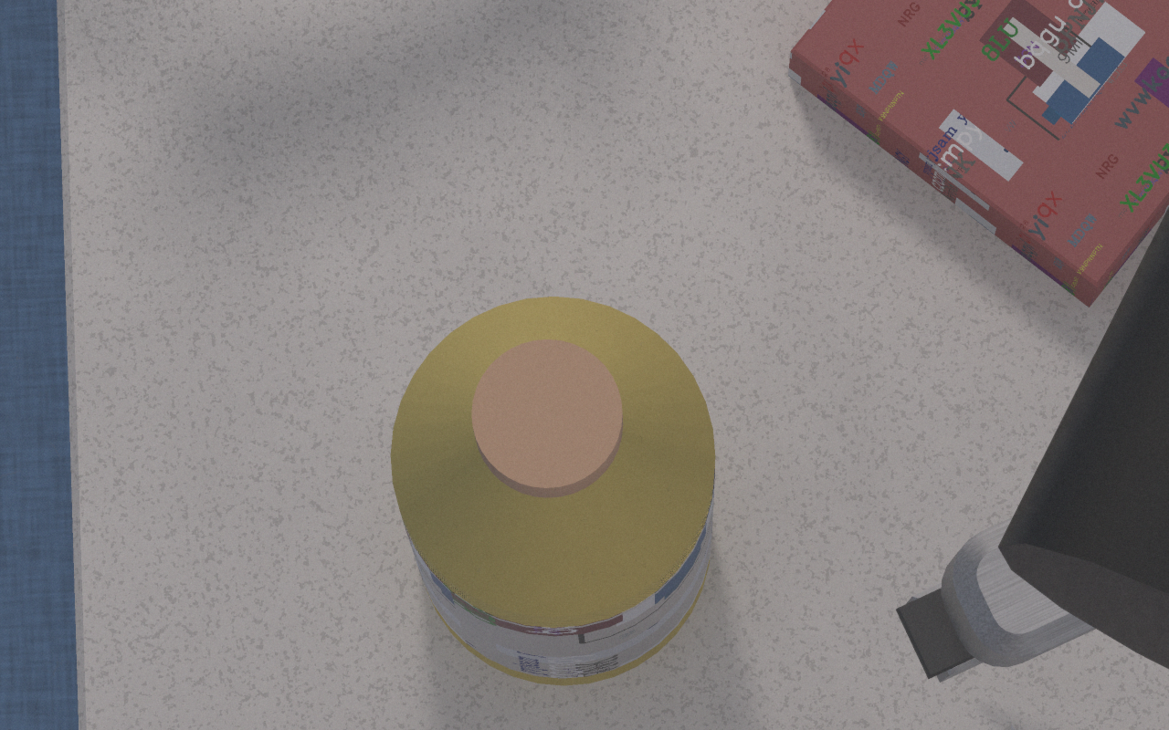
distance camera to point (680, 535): 3.7 ft
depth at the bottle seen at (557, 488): 3.6 ft
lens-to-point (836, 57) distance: 4.1 ft
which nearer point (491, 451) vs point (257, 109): Point (491, 451)
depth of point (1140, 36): 4.1 ft
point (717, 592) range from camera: 4.1 ft
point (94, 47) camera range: 4.2 ft
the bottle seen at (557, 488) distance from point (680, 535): 0.2 ft
